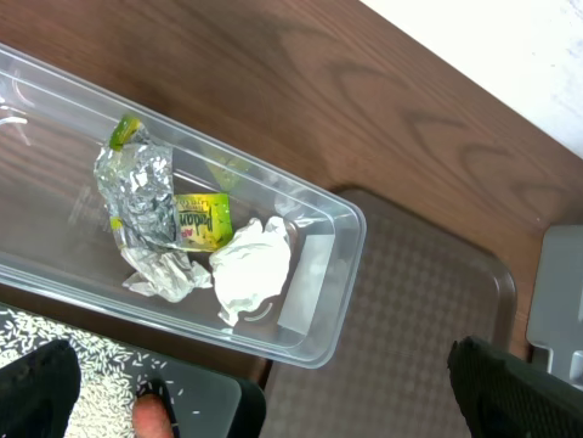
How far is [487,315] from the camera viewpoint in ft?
1.690

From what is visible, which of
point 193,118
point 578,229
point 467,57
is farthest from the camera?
point 578,229

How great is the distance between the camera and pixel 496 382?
0.081 meters

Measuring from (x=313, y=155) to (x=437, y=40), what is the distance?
0.757 ft

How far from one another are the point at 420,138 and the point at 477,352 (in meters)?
0.443

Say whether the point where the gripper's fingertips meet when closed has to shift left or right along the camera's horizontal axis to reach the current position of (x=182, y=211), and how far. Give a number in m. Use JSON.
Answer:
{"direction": "left", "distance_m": 0.086}

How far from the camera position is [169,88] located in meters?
0.367

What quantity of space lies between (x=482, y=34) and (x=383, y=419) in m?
0.448

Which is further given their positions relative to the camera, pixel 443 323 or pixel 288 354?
pixel 443 323

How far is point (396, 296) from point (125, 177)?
0.322 m

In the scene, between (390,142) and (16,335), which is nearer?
(16,335)

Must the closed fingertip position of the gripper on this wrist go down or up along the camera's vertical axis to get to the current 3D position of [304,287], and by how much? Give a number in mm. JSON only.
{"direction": "down", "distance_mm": 29}

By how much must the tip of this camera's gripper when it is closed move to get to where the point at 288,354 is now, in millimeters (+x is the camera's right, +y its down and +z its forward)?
(6, 67, 200)

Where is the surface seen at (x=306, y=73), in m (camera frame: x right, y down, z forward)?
(0.016, -0.159, 0.433)

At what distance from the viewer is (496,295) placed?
52.5 cm

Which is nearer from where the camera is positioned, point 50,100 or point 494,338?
point 50,100

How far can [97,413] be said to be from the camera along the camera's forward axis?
311 millimetres

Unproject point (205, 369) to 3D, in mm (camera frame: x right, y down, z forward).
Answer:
(-78, 136, 353)

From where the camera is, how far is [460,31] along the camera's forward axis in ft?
1.561

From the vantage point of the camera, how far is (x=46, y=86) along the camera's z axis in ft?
0.812

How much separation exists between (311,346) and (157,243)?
144 mm

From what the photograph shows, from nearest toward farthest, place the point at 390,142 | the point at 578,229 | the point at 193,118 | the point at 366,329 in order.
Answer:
the point at 193,118 < the point at 366,329 < the point at 390,142 < the point at 578,229

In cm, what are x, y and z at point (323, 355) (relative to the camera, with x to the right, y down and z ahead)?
(2.4, 10.3, 29.9)

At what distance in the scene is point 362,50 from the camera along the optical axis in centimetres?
47.0

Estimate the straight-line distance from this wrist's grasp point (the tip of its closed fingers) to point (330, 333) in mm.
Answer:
221

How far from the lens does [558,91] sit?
0.523 meters

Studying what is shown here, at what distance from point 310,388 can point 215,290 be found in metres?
0.149
